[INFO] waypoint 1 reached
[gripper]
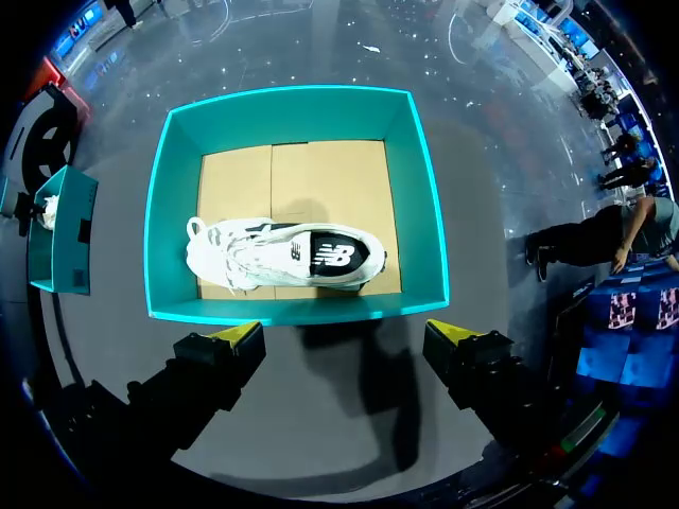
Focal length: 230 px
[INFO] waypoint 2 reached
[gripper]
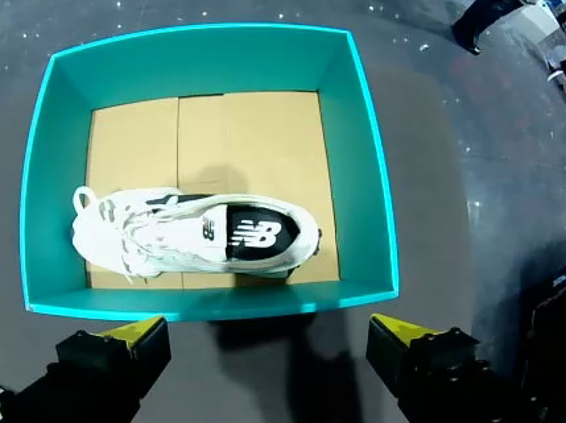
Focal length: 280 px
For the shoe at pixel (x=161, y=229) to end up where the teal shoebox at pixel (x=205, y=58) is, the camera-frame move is 2.6 centimeters to the right, 20.9 centimeters up and 3.9 centimeters forward.
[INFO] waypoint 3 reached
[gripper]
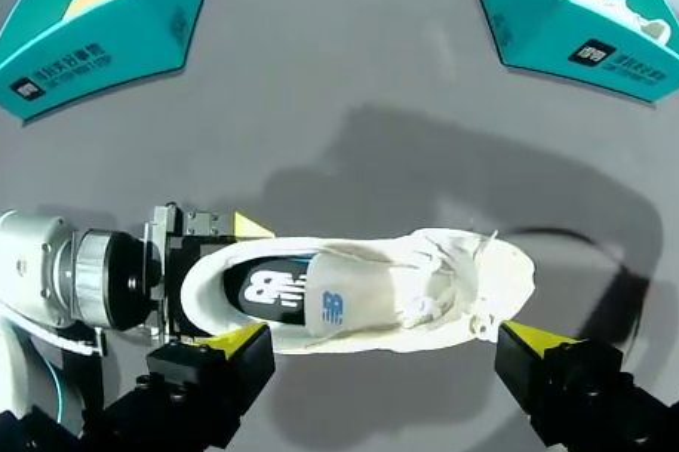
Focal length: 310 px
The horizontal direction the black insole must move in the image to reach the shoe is right.
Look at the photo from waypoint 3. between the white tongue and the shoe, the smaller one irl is the white tongue.
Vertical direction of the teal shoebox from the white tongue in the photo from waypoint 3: up
